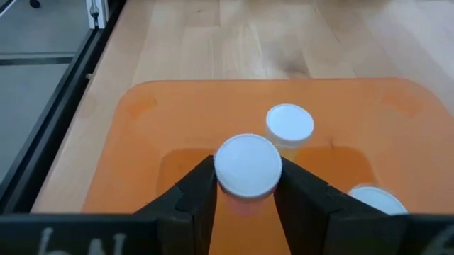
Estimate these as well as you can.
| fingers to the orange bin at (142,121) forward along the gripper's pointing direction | 1.9 in |
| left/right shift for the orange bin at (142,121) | 2.6 in to the left |
